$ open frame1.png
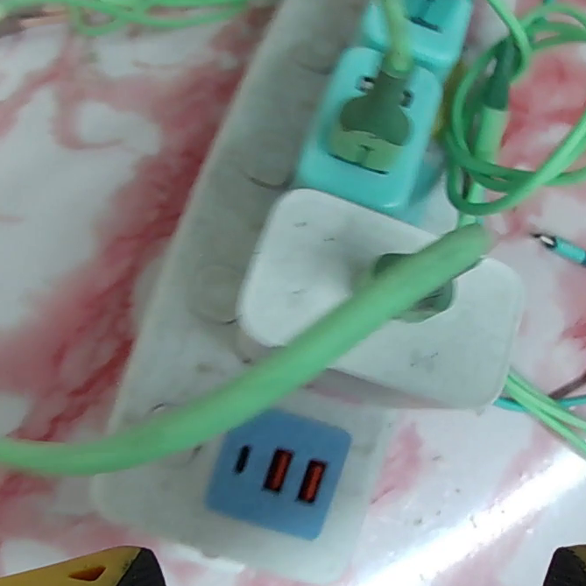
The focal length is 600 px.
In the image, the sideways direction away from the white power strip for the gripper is right.
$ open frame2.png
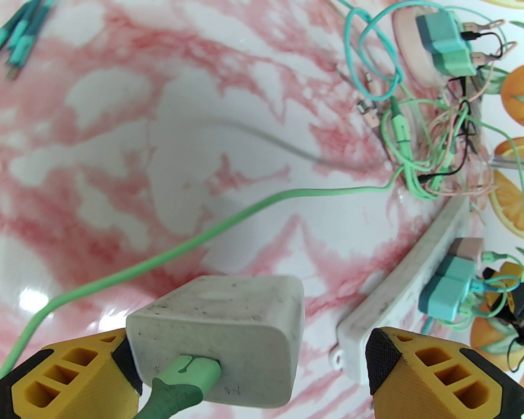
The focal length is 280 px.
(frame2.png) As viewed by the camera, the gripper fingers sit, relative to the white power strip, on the left.
